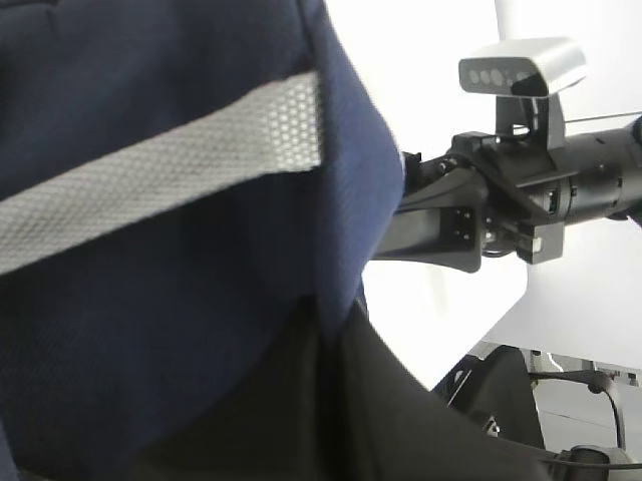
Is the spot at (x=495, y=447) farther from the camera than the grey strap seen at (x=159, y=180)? No.
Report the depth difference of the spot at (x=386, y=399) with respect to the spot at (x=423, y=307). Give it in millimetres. -508 millimeters.
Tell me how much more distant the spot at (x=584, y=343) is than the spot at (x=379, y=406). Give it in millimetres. 751 millimeters.
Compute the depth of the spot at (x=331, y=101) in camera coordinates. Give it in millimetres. 103 millimeters.
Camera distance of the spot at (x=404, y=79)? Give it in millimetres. 557 millimeters.
